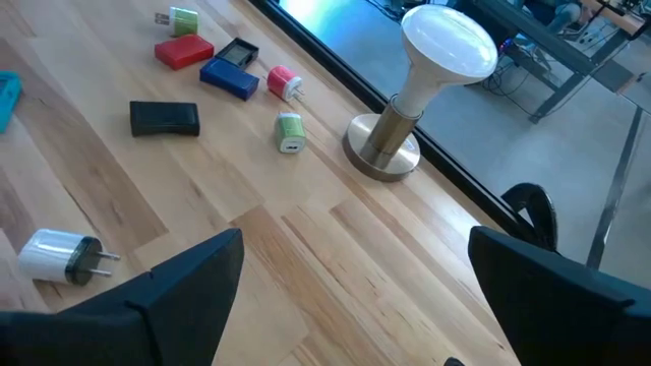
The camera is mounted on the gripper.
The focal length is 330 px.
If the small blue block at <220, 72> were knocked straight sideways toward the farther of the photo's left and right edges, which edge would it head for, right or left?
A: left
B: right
B
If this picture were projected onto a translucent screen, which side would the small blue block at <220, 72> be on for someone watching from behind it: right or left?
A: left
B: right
B
